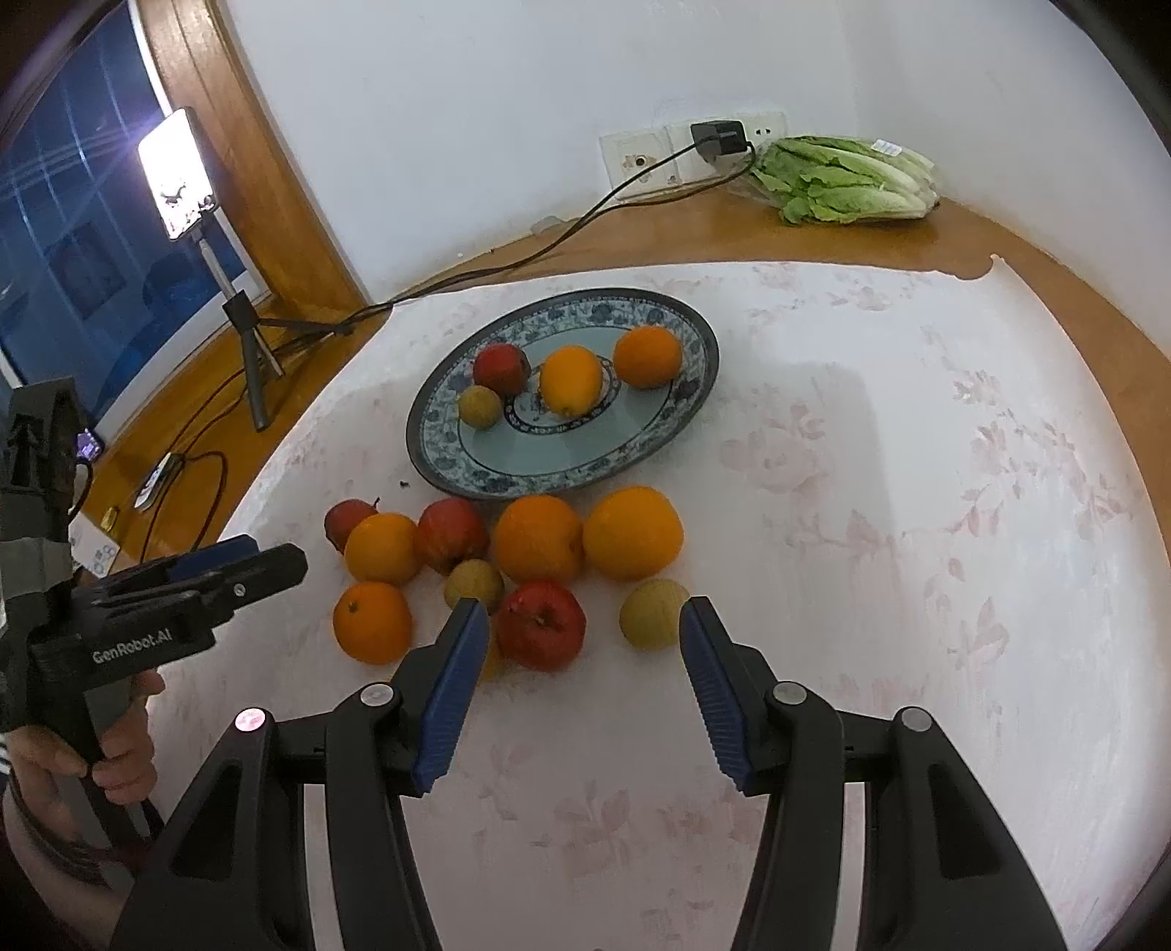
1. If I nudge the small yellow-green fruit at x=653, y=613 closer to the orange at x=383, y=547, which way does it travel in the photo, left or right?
Left
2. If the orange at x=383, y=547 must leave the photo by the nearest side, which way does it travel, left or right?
Left
